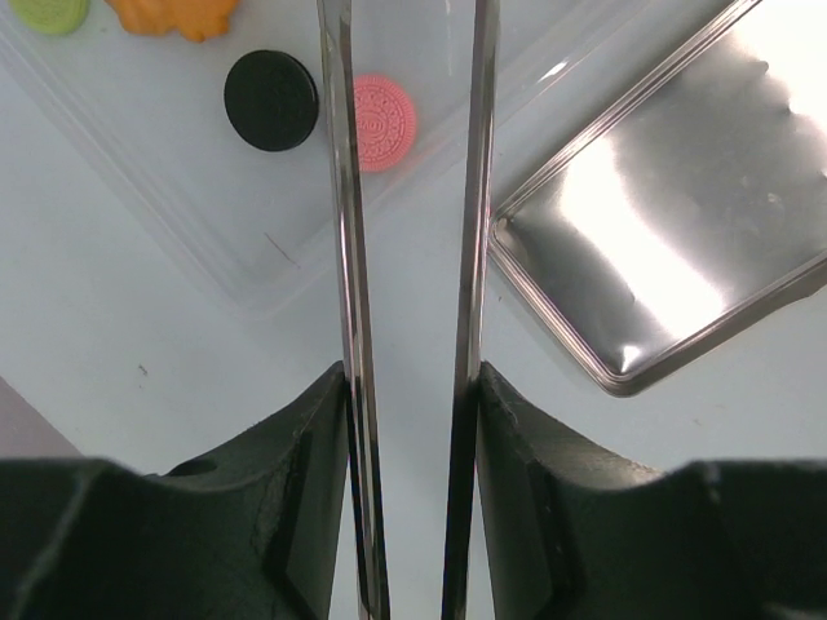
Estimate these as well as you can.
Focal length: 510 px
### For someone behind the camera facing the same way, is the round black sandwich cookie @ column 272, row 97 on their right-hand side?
no

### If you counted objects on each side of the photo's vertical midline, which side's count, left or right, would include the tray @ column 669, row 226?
right

